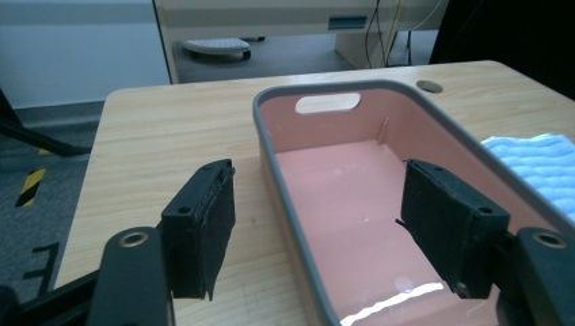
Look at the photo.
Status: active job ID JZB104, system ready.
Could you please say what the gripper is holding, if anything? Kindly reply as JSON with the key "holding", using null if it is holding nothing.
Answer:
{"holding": null}
Camera distance of the pink basin at (380, 204) (centimetres)?
Answer:
32.0
Okay, how far behind point (224, 136) does point (68, 227) sit (centimetres)?
Answer:
48.8
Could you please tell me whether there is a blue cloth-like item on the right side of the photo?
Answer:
Yes, there is a light blue cloth-like item on the right side.
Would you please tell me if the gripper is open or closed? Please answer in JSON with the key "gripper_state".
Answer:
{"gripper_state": "open"}
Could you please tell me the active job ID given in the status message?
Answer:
The job ID is JZB104.
